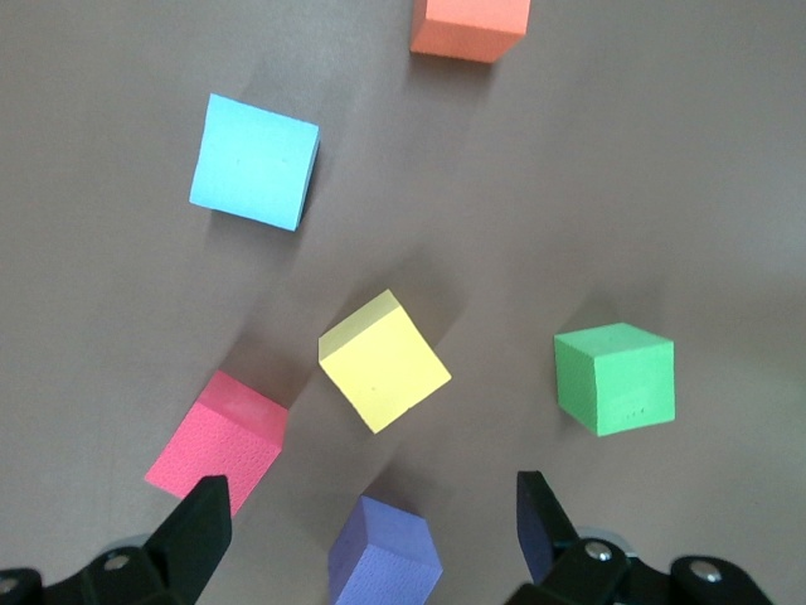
Prompt: For my lab report, what is the width of the green cube (cm)? Roughly is fine. Spell it out.
Response: eight centimetres

Prompt: The purple block seen at (384, 560) or the red block seen at (474, 30), farther from camera?
Response: the purple block

Prompt: Range to the yellow block seen at (375, 356) (cm)? Roughly is fine. Spell it out.
Response: thirty centimetres

